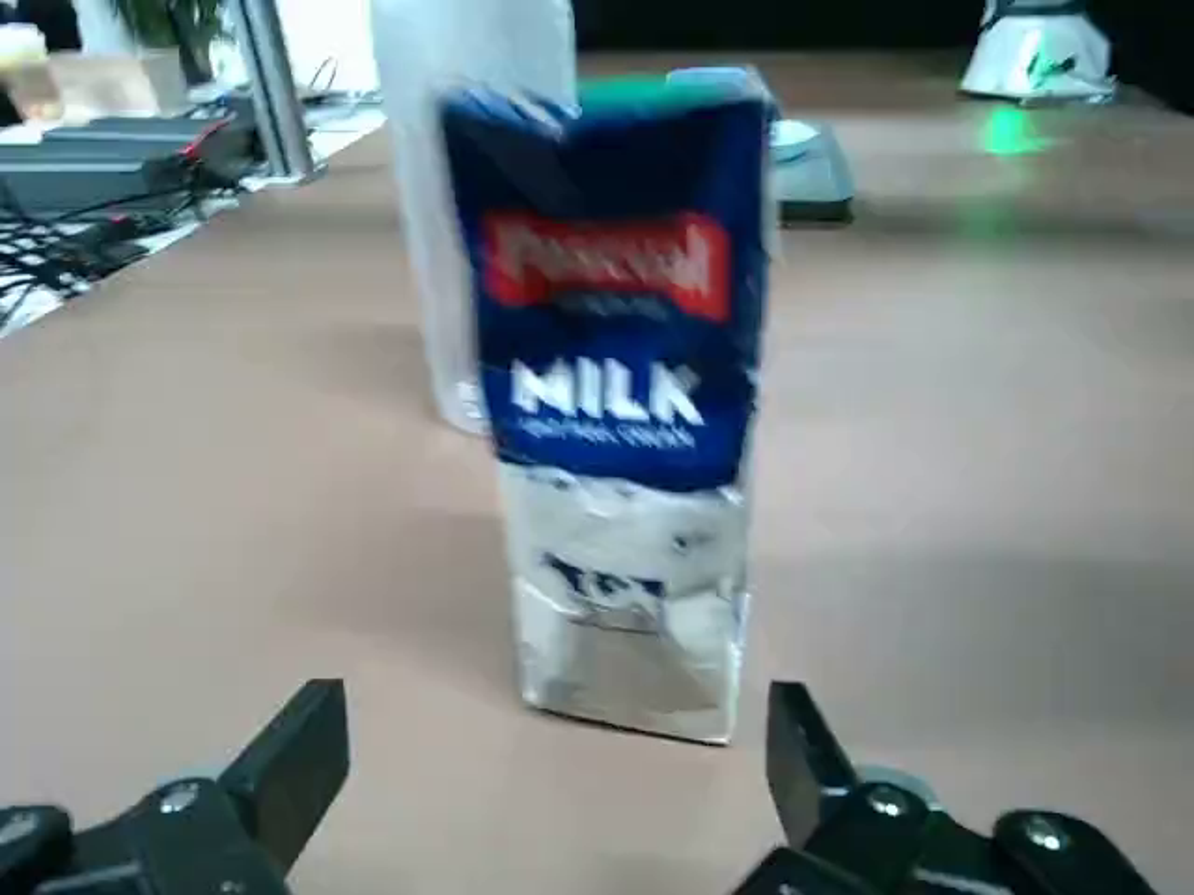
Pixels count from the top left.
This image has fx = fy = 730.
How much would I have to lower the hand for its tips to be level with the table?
I'd estimate 0.093 meters.
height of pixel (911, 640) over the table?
It's 0.000 meters up.
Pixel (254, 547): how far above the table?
Its height is 0.000 meters.
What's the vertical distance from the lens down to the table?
The camera is at 0.225 meters.
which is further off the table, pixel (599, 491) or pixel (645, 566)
Pixel (599, 491) is higher.
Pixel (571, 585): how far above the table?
Its height is 0.066 meters.
